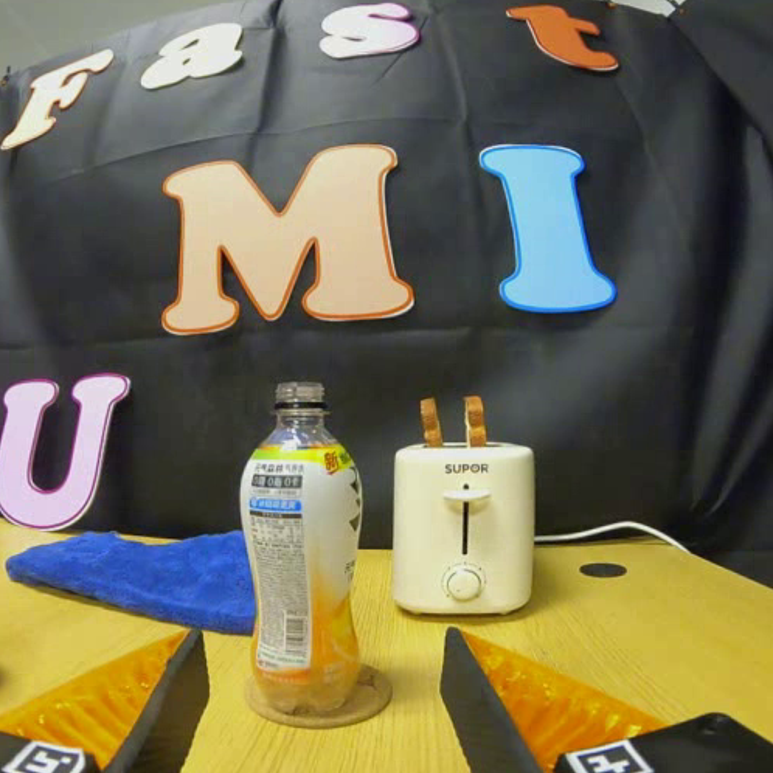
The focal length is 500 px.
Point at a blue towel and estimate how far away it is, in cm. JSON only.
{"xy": [177, 581], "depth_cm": 43.9}
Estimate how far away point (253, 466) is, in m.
0.24
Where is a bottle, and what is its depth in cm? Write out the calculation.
Position in the image: (301, 477)
Opposite edges: (249, 547), (357, 547)
Size in the image = 357 - 249 = 108 px
Actual size ~ 5.3 cm
Depth = focal length * actual size / size in the image = 500 * 5.3 / 108 = 24.5 cm
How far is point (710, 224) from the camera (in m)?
0.51
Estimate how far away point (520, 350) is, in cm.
62.2
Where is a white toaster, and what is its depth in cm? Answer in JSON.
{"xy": [460, 485], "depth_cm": 39.3}
